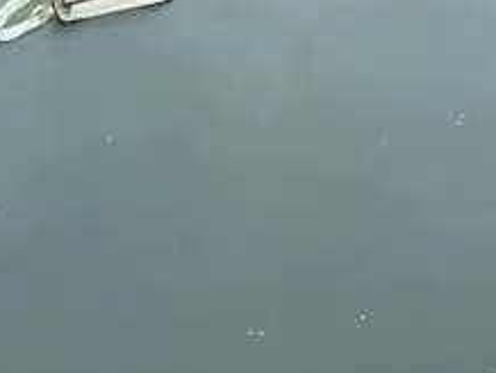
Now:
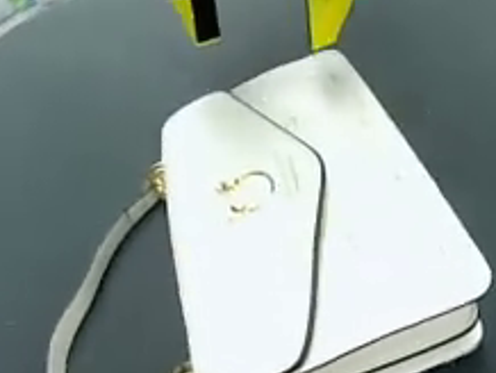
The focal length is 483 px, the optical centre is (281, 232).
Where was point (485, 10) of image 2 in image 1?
out of view
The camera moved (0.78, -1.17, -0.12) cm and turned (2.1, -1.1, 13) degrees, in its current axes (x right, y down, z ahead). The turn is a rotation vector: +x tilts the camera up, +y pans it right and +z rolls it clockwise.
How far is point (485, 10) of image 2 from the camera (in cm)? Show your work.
Match in image 1: out of view, so can't triangulate
Depth ≈ 40.7 cm
